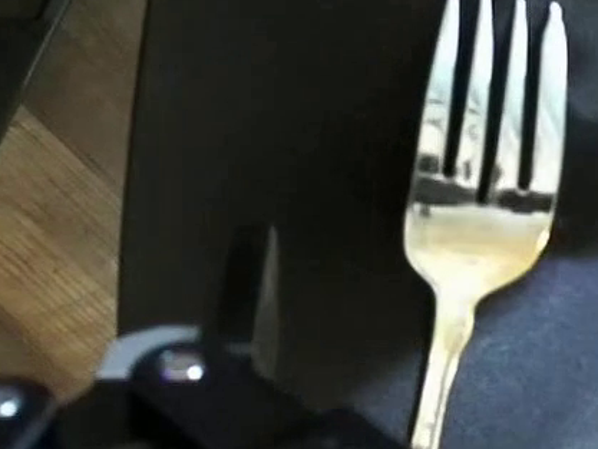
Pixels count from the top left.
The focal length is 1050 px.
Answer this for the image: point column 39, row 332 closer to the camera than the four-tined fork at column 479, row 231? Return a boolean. False
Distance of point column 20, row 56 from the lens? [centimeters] I'd say 93.1 cm.
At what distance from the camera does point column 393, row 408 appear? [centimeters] Maybe 21.0 cm.
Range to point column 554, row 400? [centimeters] Maybe 20.8 cm.
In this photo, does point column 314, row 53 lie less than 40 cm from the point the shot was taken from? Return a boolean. True
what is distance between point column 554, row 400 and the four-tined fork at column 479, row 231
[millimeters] They're about 43 mm apart.
